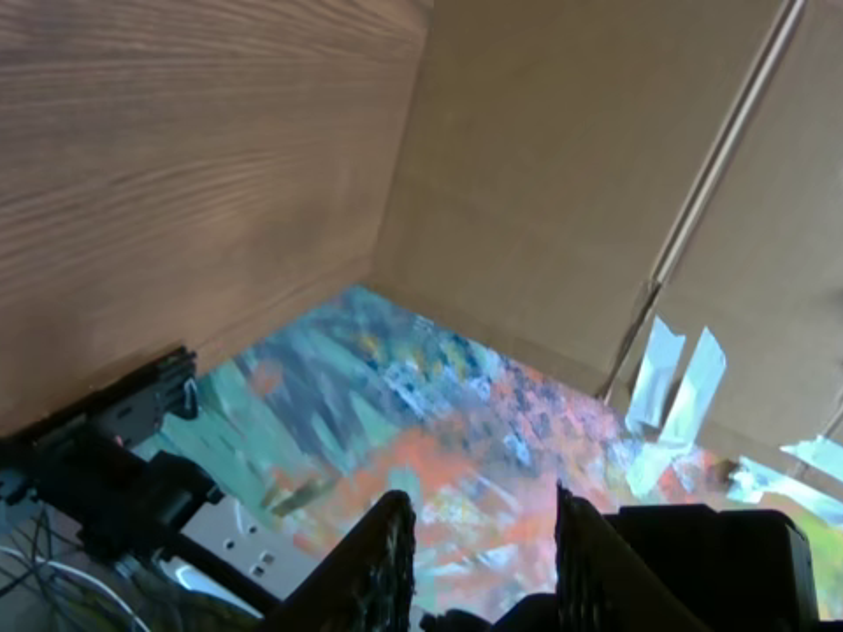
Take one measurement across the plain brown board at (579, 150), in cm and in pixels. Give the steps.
Physical span ≈ 40.8 cm
Opposite edges: (420, 76), (684, 199)
Span in the image = √((684 - 420)² + (199 - 76)²) = 291 px
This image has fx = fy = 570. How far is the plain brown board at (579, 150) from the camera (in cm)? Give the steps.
Distance = focal length × physical span / span in the image = 570 × 40.8 / 291 = 79.9 cm
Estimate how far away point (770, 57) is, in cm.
67.0
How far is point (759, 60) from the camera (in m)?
0.674
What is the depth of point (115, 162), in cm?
42.8
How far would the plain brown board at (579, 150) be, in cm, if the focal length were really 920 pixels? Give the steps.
Distance = focal length × physical span / span in the image = 920 × 40.8 / 291 = 129.0 cm
